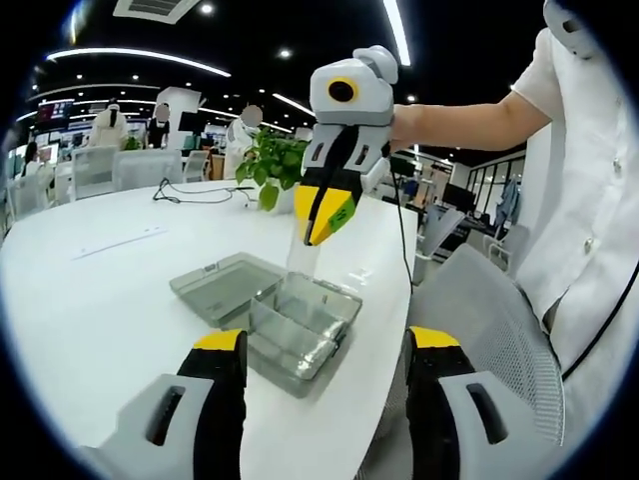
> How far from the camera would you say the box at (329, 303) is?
30.8 cm
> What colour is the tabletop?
The tabletop is white.
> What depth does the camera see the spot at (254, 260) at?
36.1 cm
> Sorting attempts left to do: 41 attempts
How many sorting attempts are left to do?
41 attempts
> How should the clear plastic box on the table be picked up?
Grip it gently by the sides of its base and keep it level, since the lid is open and could swing.
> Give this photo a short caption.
Gripper over an open compartment box
